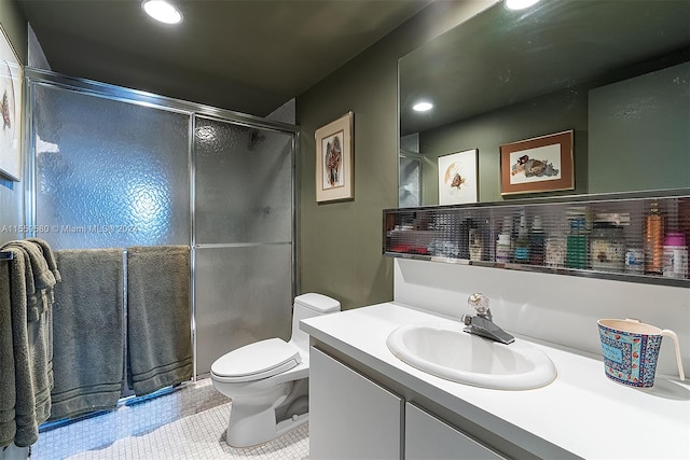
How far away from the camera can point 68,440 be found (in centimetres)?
165

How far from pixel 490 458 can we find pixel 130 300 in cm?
196

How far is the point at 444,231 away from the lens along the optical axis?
1319 millimetres

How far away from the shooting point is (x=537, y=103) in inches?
43.2

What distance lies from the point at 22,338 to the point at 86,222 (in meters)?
0.87

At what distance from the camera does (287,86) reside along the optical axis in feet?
7.74

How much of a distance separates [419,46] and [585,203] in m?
1.10

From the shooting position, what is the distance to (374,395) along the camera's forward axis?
3.00ft

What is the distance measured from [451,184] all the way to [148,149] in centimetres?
182

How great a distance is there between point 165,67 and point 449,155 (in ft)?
6.61

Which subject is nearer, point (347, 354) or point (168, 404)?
point (347, 354)

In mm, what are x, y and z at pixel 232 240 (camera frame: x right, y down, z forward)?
(-830, 79, 2209)

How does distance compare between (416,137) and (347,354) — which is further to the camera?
(416,137)

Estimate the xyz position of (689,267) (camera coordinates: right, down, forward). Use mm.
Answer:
(853, 93, 743)

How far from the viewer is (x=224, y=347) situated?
86.2 inches

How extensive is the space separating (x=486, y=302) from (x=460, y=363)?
247 mm

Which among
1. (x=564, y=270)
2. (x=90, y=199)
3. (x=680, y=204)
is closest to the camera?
(x=680, y=204)

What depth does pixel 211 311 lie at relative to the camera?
2.12m

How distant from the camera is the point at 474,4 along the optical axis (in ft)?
4.28

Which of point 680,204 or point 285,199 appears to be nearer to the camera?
point 680,204

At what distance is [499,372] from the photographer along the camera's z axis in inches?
39.4

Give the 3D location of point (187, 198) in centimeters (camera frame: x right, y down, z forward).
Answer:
(-106, -21, 202)

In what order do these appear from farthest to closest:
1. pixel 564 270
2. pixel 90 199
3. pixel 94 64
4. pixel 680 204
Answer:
pixel 94 64
pixel 90 199
pixel 564 270
pixel 680 204
